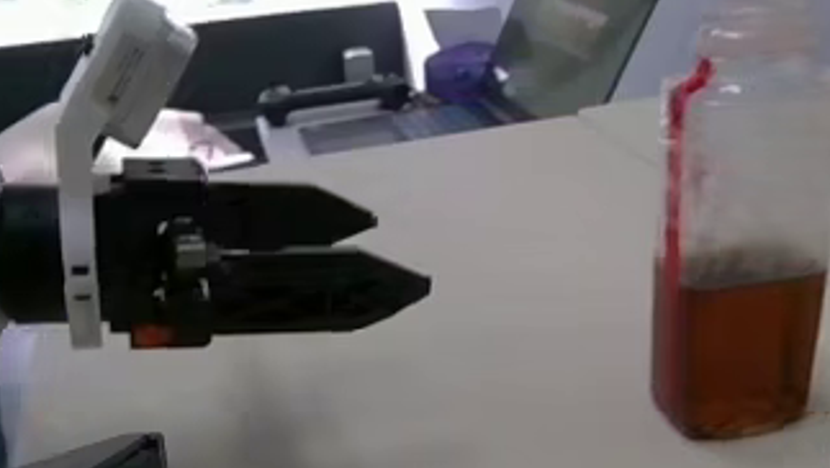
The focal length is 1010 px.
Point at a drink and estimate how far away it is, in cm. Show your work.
Pixel: (736, 343)
Edge pixels: (656, 348), (812, 358)
Apparent size = √((812 - 656)² + (358 - 348)²) = 156 px
True size ≈ 5.9 cm
Depth = focal length × true size / apparent size = 1010 × 5.9 / 156 = 38.2 cm
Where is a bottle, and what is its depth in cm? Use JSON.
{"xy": [759, 119], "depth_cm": 32.8}
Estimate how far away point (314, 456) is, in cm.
40.2
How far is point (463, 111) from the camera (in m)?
1.078
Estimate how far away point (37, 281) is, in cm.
33.7
